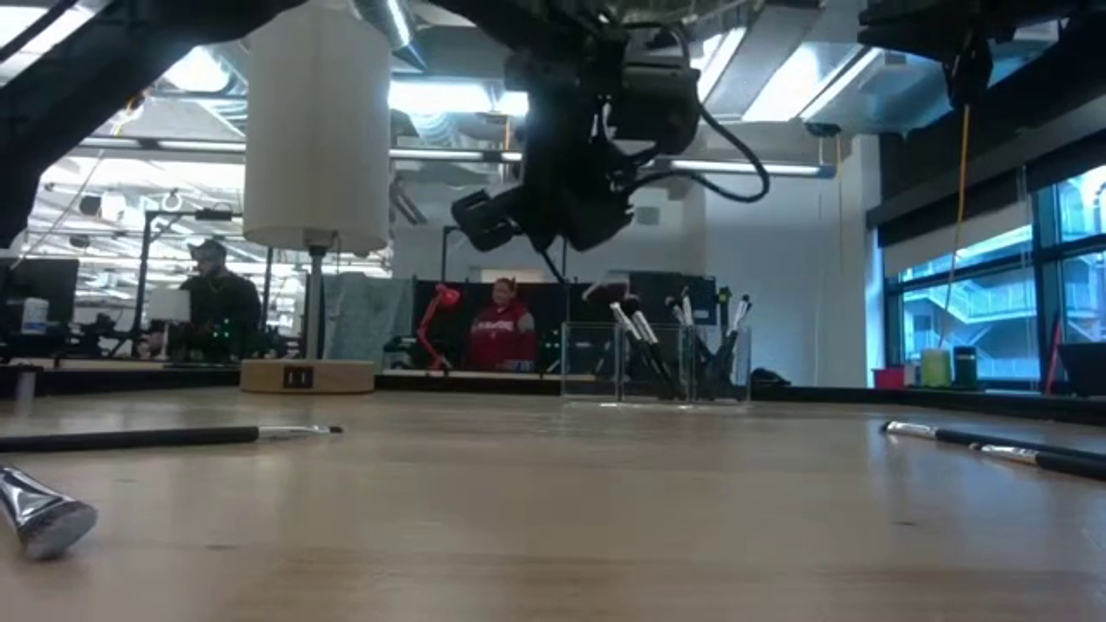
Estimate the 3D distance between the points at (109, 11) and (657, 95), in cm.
38.9
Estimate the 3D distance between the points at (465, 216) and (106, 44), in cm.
27.0
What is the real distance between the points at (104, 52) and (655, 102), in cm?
38.7
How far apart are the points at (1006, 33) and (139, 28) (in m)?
0.64
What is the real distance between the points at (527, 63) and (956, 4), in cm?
31.9
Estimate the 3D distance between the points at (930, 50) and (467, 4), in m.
0.38
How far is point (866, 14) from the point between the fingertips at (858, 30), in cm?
1.5
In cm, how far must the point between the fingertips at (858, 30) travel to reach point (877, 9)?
2.1
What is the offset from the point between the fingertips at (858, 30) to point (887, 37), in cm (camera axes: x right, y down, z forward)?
2.3, 0.7, -0.3
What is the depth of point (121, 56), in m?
0.39
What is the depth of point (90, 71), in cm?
38.2
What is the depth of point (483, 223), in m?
0.48
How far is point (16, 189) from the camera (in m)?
0.40
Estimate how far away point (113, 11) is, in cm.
38.8
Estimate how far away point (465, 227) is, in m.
0.48
